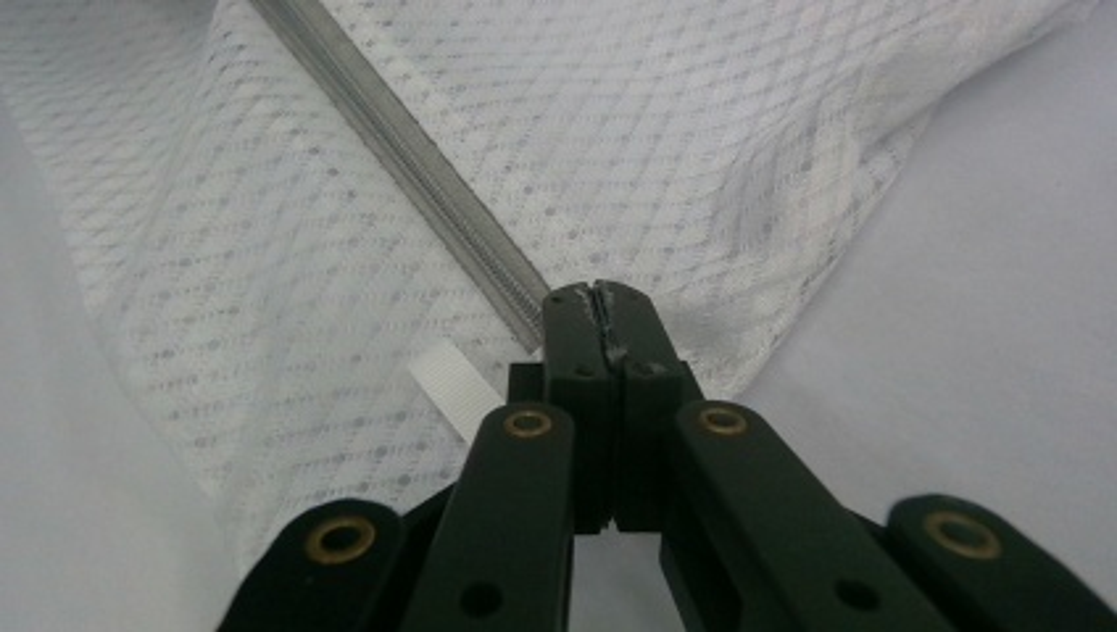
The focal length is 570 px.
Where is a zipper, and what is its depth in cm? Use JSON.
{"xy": [399, 146], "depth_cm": 13.8}
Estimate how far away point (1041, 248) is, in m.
0.111
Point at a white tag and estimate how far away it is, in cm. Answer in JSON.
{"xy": [454, 393], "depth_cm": 9.5}
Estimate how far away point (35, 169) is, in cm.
16.4
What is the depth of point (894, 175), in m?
0.121
